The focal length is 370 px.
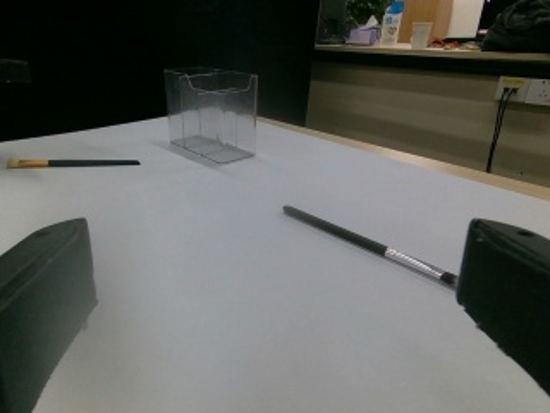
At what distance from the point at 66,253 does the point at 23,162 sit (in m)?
0.45

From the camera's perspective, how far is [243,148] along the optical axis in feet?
1.53

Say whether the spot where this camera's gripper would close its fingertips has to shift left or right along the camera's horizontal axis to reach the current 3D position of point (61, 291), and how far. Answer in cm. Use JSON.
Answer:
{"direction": "left", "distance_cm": 4.2}

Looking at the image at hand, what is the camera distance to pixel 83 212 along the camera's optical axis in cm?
32.8

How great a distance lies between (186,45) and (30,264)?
1.05 metres

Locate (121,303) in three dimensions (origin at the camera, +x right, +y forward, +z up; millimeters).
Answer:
(-95, 222, -60)

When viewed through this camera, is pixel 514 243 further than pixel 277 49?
No

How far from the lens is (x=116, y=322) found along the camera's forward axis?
0.680 ft

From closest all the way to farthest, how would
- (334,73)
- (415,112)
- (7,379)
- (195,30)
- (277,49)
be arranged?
(7,379), (195,30), (277,49), (415,112), (334,73)

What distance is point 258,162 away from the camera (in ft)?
1.51

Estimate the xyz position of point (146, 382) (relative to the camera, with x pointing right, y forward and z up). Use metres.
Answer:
(-0.062, 0.173, -0.085)

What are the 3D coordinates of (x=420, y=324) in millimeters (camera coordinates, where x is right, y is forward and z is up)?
(82, 220, -67)

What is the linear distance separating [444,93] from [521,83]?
22.6 cm

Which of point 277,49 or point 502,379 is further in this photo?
point 277,49

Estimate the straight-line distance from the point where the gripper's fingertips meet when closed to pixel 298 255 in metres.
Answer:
0.17

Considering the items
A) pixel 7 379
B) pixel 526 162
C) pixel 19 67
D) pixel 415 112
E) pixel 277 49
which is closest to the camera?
pixel 7 379

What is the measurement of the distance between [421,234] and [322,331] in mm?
145

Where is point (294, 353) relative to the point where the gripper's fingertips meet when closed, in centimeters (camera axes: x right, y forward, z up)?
(1.2, 8.3, -6.8)

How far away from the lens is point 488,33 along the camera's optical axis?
50.85 inches

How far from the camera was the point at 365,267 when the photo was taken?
27.0 cm

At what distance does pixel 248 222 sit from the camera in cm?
32.3

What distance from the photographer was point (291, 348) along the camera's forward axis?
0.20m

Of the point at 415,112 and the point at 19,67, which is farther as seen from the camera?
the point at 415,112

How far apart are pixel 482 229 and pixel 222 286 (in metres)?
0.19

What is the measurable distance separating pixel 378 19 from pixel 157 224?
1.79m

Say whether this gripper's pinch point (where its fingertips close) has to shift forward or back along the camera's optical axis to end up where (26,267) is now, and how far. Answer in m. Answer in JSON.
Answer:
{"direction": "back", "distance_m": 0.049}

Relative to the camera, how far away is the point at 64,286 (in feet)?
0.24
